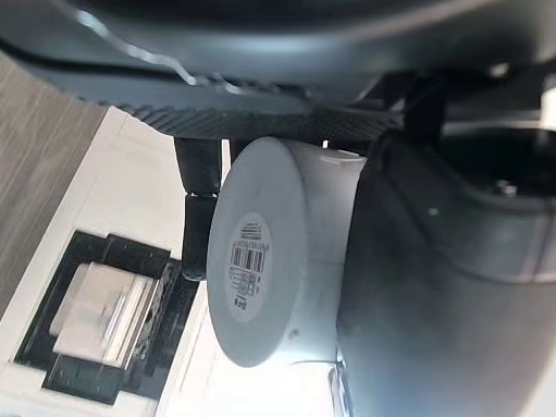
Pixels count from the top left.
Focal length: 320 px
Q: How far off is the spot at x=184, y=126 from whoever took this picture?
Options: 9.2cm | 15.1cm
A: 9.2cm
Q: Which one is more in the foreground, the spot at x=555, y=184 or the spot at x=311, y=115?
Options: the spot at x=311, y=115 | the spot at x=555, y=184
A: the spot at x=555, y=184
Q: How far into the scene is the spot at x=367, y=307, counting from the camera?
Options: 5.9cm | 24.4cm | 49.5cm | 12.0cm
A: 5.9cm
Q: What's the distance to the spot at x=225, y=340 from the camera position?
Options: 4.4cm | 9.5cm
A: 9.5cm
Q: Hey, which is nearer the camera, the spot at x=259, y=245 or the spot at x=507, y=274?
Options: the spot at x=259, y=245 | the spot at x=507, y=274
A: the spot at x=507, y=274
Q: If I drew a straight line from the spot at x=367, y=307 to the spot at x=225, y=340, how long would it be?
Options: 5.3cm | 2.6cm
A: 5.3cm
